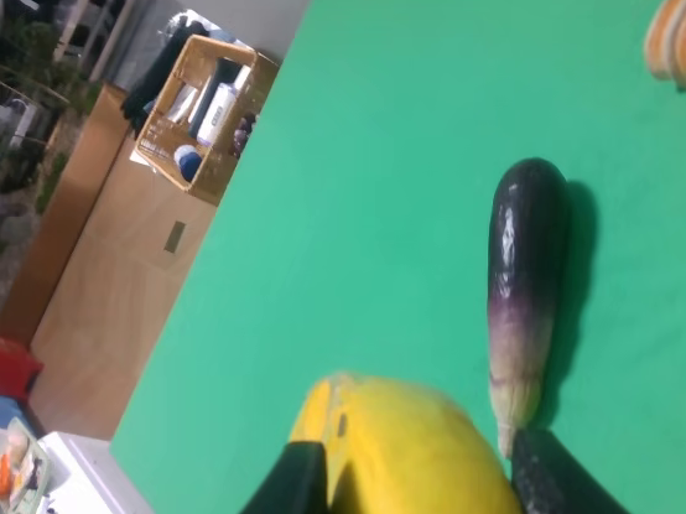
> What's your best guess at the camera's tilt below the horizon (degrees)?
35 deg
